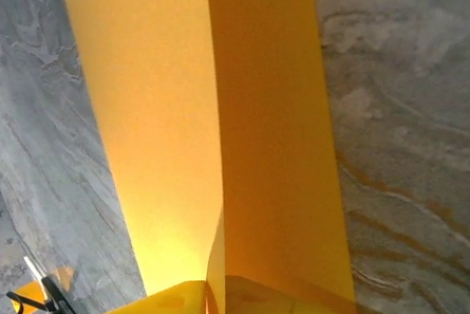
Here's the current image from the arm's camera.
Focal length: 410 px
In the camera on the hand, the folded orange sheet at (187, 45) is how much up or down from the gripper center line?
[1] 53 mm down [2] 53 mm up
[2] 53 mm up
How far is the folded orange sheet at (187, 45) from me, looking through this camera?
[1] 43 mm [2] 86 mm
[2] 86 mm
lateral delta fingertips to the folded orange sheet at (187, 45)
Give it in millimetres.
5 mm to the left
